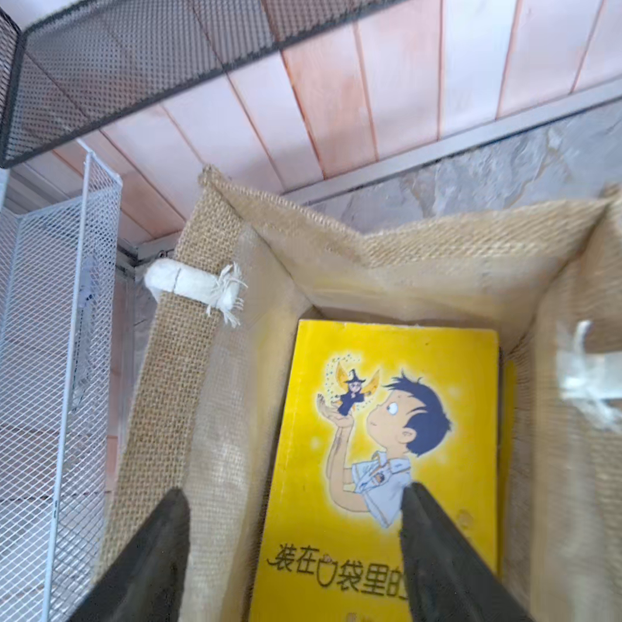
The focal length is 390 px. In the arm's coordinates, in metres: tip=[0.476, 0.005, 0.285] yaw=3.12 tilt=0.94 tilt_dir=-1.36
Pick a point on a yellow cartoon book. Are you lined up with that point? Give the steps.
Yellow cartoon book: pixel (388, 421)
Spot straight below the gripper: (381, 483)
Error right in the picture ≈ 0.008 m
Error up in the picture ≈ 0.035 m
Picture right, in the arm's axes = (cos(yaw), sin(yaw)) = (cos(3.12), sin(3.12)) = (-1.000, 0.022)
Picture up, in the arm's axes = (-sin(yaw), cos(yaw)) = (-0.022, -1.000)
Move = error right × picture right + error up × picture up = 0.008 × (-1.000, 0.022) + 0.035 × (-0.022, -1.000) = (-0.009, -0.035) m
Target = tip + move = (0.476, 0.005) + (-0.009, -0.035) = (0.467, -0.030) m
Distance to move = √((-0.009)² + (-0.035)²) = 0.036 m
Lined up (within 0.02 m)? 0.036 ≥ 0.02, so no
